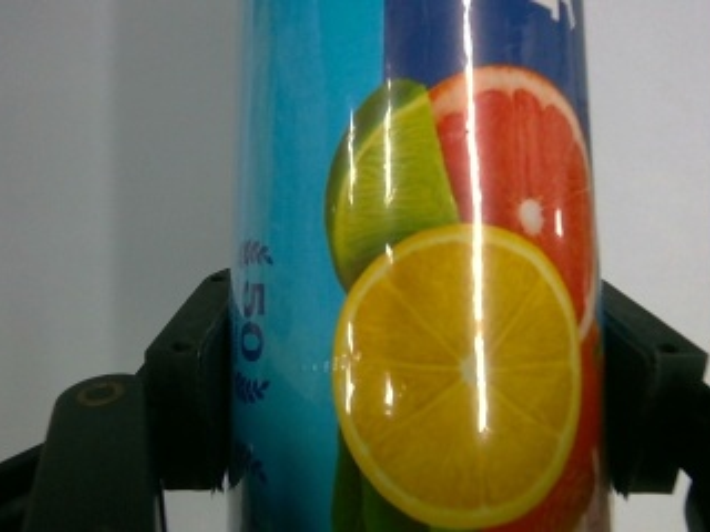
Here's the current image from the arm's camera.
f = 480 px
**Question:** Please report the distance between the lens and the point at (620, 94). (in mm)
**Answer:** about 310 millimetres

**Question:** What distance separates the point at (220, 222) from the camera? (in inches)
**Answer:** about 8.8 inches

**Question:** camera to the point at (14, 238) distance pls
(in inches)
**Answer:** about 7.7 inches

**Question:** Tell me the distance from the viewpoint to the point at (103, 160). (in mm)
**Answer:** about 206 millimetres

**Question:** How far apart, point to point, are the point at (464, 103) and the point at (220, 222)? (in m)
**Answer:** about 0.171 metres

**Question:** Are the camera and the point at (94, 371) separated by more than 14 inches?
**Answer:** no

